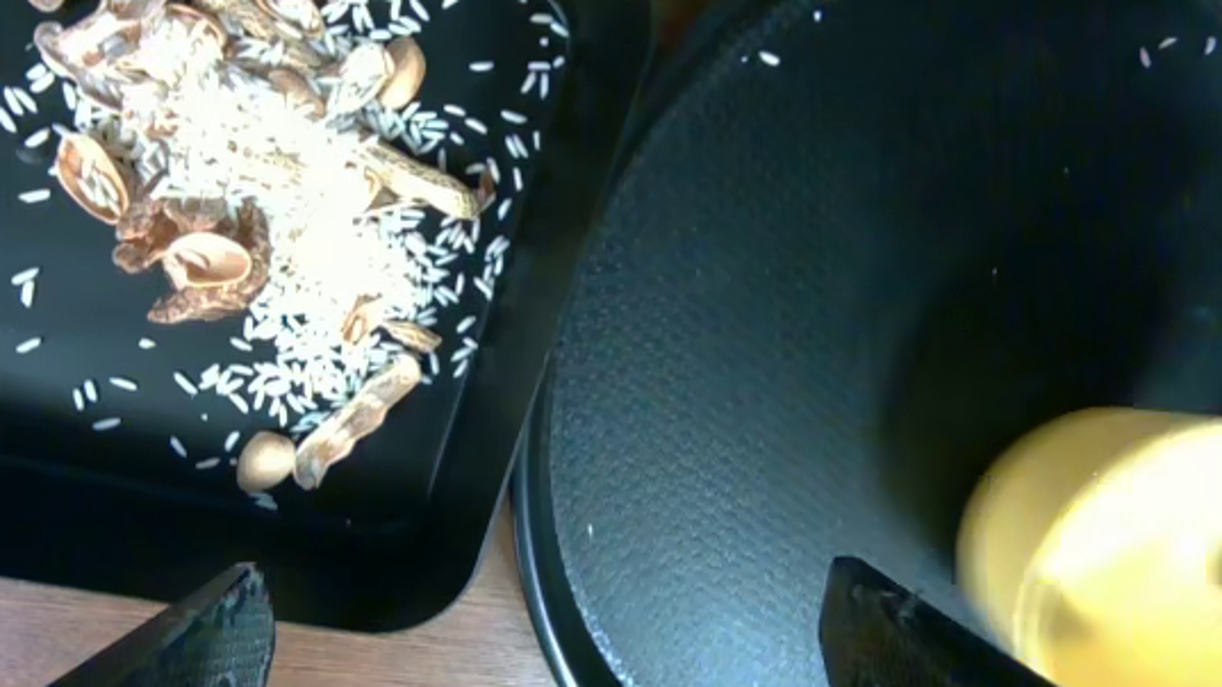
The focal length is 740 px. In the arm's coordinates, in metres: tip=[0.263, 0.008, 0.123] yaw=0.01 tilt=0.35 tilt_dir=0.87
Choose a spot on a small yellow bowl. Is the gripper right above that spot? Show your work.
Small yellow bowl: at (1120, 508)
Spot straight below the gripper: (446, 369)
Gap right in the image: about 0.224 m
Gap up in the image: about -0.051 m
Image right, in the arm's axes = (cos(yaw), sin(yaw)) = (cos(0.01), sin(0.01)) = (1.000, 0.010)
Image up, in the arm's axes = (-sin(yaw), cos(yaw)) = (-0.010, 1.000)
Move = gap right * image right + gap up * image up = 0.224 * (1.000, 0.010) + (-0.051) * (-0.010, 1.000) = (0.225, -0.049) m
New position = tip + move = (0.263, 0.008) + (0.225, -0.049) = (0.488, -0.041) m
Distance to move = sqrt(0.225^2 + (-0.049)^2) = 0.230 m
Lined up (within 0.02 m)? 0.230 >= 0.02, so no
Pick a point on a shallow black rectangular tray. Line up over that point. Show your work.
Shallow black rectangular tray: at (73, 508)
Spot straight below the gripper: (446, 369)
Gap right in the image: about -0.101 m
Gap up in the image: about -0.031 m
Image right, in the arm's axes = (cos(yaw), sin(yaw)) = (cos(0.01), sin(0.01)) = (1.000, 0.010)
Image up, in the arm's axes = (-sin(yaw), cos(yaw)) = (-0.010, 1.000)
Move = gap right * image right + gap up * image up = -0.101 * (1.000, 0.010) + (-0.031) * (-0.010, 1.000) = (-0.101, -0.032) m
New position = tip + move = (0.263, 0.008) + (-0.101, -0.032) = (0.162, -0.024) m
Distance to move = sqrt((-0.101)^2 + (-0.032)^2) = 0.106 m
Lined up before moving (within 0.02 m)? 0.106 >= 0.02, so no
